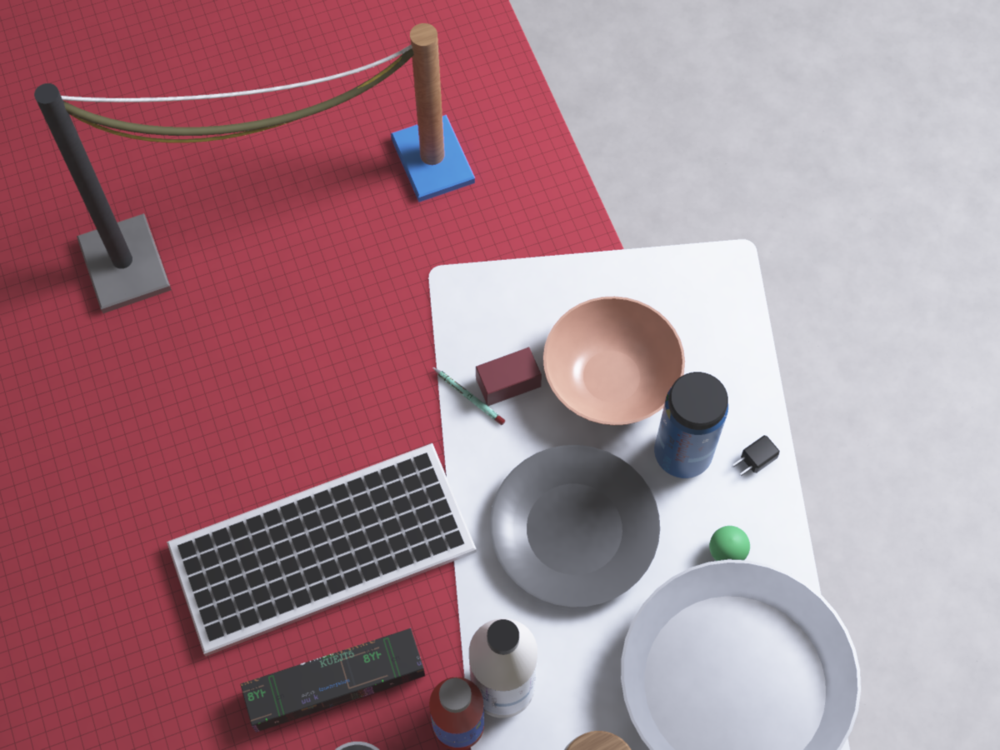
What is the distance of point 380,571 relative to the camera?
166.4 centimetres

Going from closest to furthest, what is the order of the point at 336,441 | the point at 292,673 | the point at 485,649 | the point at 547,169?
the point at 485,649 < the point at 292,673 < the point at 336,441 < the point at 547,169

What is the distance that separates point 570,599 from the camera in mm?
1648

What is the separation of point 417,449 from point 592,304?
0.827ft

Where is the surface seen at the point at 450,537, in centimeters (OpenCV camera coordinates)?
(-5.2, 17.2, 167.6)

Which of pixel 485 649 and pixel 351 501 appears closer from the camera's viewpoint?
pixel 485 649

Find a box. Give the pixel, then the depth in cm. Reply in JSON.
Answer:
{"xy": [332, 680], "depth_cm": 160.0}

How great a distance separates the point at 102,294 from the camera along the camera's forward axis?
1.799 meters

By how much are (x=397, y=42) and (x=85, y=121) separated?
50.8 cm

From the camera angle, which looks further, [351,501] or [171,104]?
[171,104]

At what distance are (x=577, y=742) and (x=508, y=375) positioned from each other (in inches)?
16.71

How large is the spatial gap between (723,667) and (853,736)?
0.908 metres

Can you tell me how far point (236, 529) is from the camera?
1.680 metres

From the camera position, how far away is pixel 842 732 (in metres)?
1.570

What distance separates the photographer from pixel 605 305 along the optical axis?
176.3 cm

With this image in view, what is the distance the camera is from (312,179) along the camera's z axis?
73.96 inches

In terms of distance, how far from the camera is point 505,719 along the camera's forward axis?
161.4cm

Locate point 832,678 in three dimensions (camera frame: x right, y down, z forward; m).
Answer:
(0.340, 0.310, 1.617)

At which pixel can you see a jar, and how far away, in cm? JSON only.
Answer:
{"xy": [691, 424], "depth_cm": 158.7}
